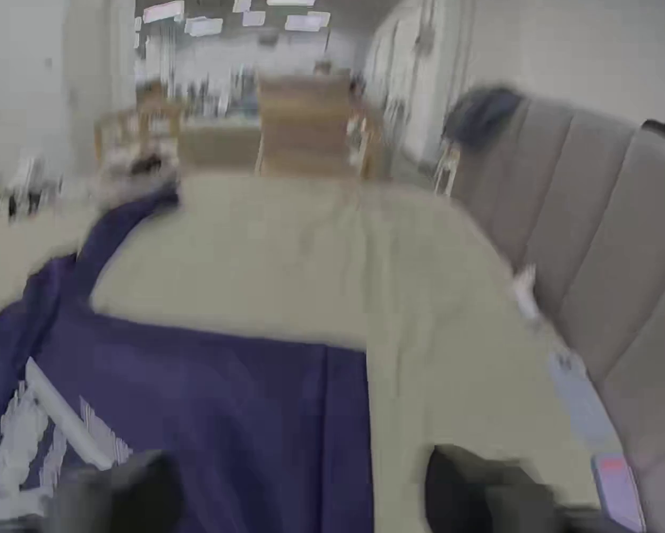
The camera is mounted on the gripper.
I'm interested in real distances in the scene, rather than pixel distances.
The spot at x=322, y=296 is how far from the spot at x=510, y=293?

36.3 centimeters

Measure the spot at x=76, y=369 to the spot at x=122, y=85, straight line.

Just about 390.2 centimeters.

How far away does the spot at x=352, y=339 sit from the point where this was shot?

36.8 centimeters.

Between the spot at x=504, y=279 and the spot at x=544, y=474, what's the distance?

41.0 centimeters

